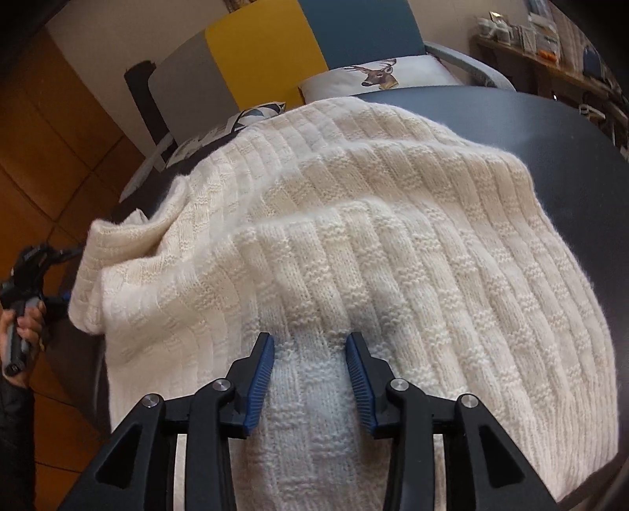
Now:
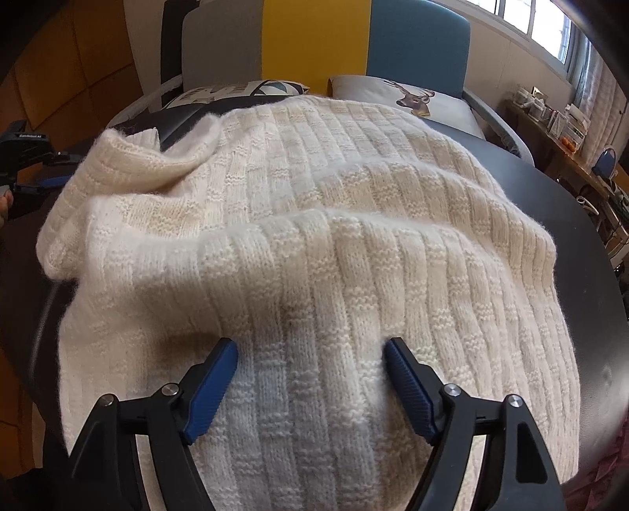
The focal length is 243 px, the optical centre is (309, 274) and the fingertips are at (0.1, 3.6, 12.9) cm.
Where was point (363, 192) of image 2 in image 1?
[282, 199]
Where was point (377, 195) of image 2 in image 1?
[295, 196]
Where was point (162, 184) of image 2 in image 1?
[148, 246]
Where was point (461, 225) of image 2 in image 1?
[384, 188]
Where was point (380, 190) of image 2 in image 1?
[296, 191]
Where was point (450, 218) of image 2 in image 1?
[371, 187]
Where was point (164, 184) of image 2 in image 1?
[150, 246]
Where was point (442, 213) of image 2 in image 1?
[360, 186]
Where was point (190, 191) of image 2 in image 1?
[165, 248]
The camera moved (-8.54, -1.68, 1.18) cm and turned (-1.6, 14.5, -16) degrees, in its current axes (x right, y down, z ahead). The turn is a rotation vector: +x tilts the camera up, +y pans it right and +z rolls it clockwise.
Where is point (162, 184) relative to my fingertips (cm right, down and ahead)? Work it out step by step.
Match in image 1: (148, 246)
Lens distortion: too large to triangulate
Depth ≈ 14.7 cm
Right of the camera ≈ -10.9 cm
Down from the camera ≈ -6.7 cm
From the fingertips = (right, down, depth) - fingertips = (-10.9, -6.7, 14.7) - (0.1, 3.6, 12.9) = (-11.0, -10.3, 1.8) cm
Between the fingers? no
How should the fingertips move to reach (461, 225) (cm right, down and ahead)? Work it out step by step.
Match in image 1: (384, 188)
Lens distortion: too large to triangulate
Depth ≈ 14.1 cm
Right of the camera ≈ 10.4 cm
Down from the camera ≈ -3.4 cm
From the fingertips = (right, down, depth) - fingertips = (10.4, -3.4, 14.1) - (0.1, 3.6, 12.9) = (10.3, -7.0, 1.2) cm
Between the fingers? no
